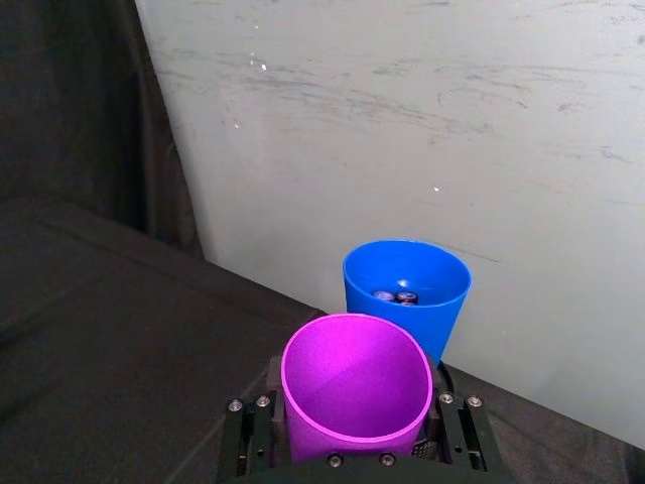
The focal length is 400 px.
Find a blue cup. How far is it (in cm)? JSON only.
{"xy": [393, 266], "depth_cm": 22.5}
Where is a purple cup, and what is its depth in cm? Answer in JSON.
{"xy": [357, 378], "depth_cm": 16.5}
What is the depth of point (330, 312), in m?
0.873
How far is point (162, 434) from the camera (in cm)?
31.5
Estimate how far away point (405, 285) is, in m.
0.227
